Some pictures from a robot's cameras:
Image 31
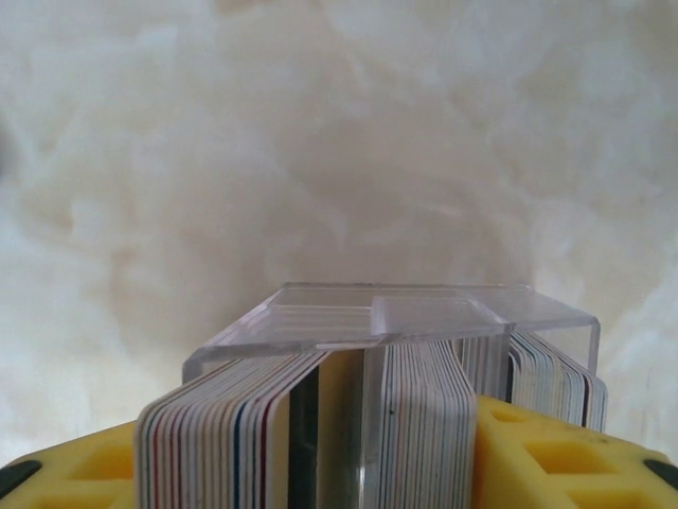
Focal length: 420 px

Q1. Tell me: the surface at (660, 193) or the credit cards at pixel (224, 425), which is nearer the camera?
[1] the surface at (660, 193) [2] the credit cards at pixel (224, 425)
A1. [2]

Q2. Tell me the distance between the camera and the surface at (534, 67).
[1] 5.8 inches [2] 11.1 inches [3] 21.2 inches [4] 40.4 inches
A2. [1]

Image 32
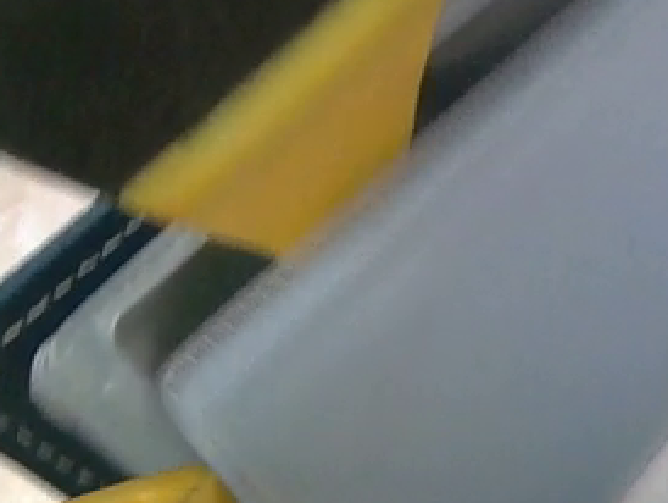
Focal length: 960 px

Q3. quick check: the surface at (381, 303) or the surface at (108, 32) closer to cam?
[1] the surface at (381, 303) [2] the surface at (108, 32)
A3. [2]

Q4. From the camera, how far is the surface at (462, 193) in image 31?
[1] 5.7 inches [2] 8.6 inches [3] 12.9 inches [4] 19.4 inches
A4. [1]

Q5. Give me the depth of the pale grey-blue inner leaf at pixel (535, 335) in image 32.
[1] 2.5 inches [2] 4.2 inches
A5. [2]

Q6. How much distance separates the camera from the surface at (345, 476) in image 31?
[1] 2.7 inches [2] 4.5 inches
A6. [1]

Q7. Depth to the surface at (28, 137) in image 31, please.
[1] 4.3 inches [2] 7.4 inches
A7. [1]

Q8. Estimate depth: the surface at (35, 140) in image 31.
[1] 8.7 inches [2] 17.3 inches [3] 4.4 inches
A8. [3]

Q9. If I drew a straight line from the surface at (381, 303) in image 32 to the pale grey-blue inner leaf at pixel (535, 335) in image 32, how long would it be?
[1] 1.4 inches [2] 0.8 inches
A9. [2]

